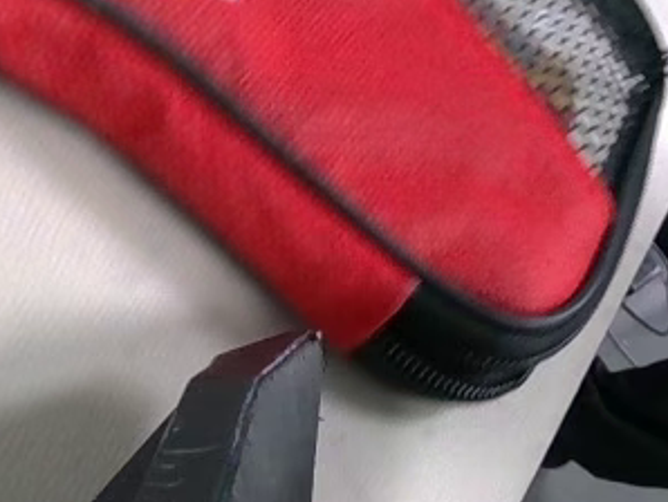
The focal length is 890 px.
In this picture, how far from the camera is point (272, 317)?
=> 12.5 cm
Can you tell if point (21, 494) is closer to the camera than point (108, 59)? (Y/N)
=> Y
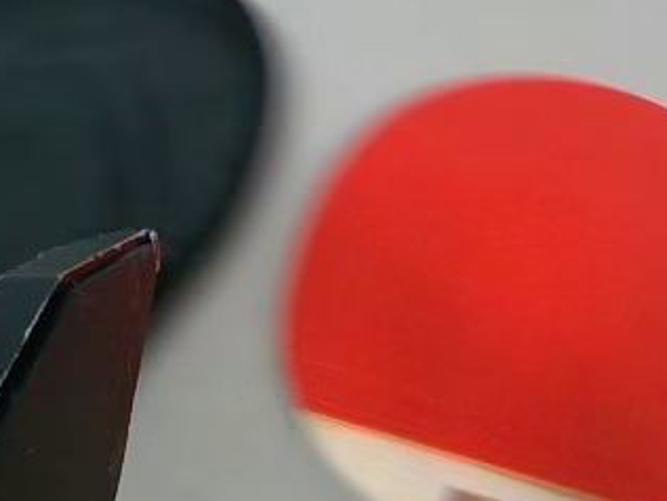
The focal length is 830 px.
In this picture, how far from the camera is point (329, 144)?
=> 27.3 cm
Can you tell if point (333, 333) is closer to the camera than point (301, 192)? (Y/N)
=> Y
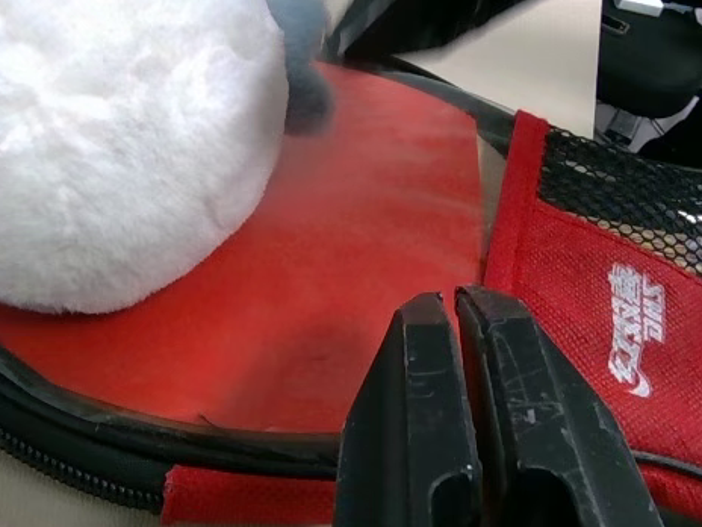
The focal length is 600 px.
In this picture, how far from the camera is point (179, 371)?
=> 12.1 cm
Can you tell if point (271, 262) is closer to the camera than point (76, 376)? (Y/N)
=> N
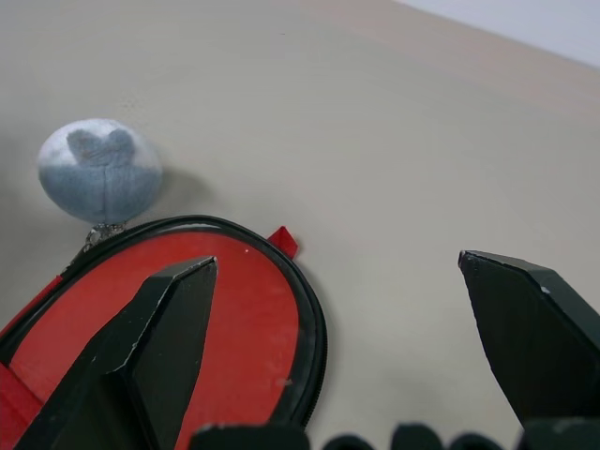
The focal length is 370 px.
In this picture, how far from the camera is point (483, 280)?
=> 9.1 cm
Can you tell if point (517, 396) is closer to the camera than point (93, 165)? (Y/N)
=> Y
